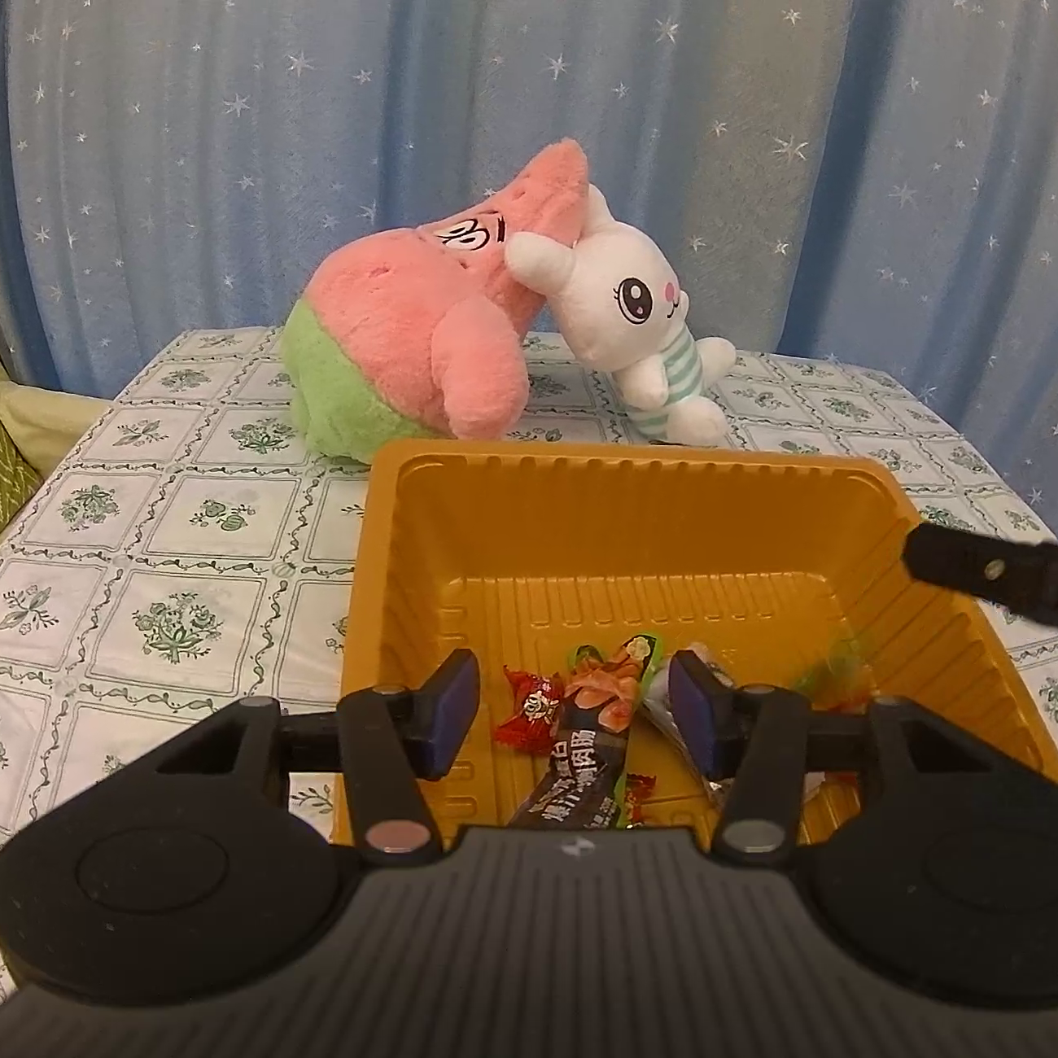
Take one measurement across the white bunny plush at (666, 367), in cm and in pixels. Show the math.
True size ≈ 16.0 cm
Opposite edges: (573, 246), (722, 440)
Apparent size = √((722 - 573)² + (440 - 246)²) = 245 px
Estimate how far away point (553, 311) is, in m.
0.365
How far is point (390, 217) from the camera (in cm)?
66.9
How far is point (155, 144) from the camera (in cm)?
55.3
